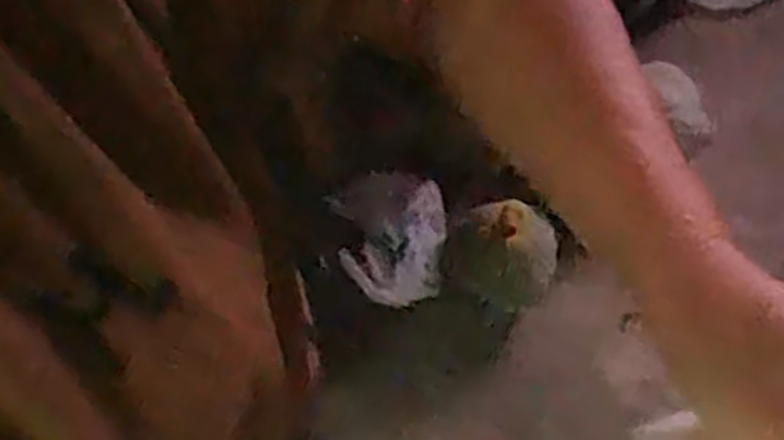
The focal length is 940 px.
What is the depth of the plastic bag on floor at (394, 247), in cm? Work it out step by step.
Edges: (389, 171), (389, 307)
Real size ≈ 19.9 cm
Size in pixels = 307 - 171 = 136 px
Depth = focal length * real size / size in pixels = 940 * 19.9 / 136 = 137.5 cm
